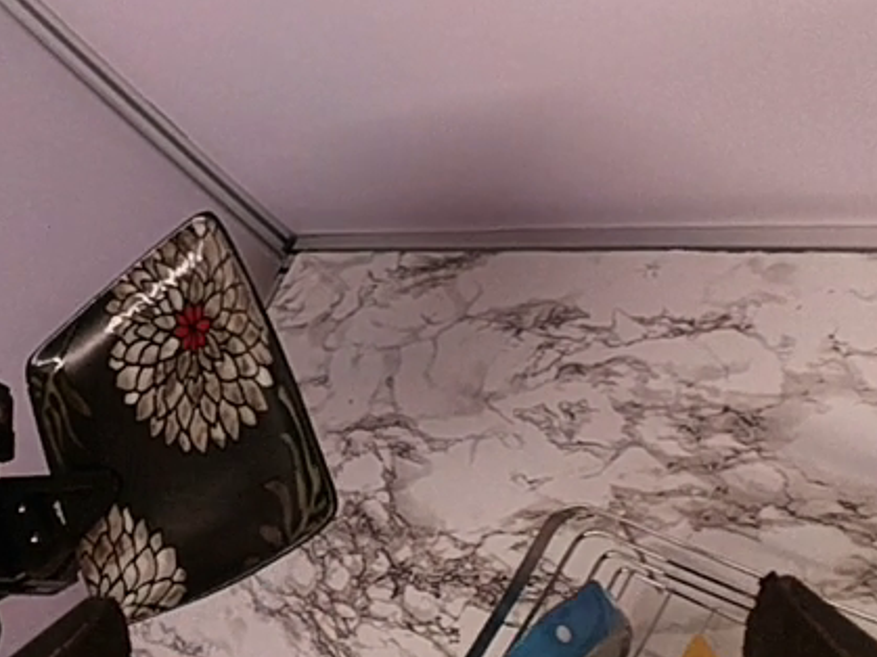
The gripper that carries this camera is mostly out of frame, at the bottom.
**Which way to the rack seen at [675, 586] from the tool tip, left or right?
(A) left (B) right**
B

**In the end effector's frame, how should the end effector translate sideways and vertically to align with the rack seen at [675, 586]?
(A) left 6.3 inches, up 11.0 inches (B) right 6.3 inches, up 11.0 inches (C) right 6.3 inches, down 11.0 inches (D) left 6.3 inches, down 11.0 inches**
C

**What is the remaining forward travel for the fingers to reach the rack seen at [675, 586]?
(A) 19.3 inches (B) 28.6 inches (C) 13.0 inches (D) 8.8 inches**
D

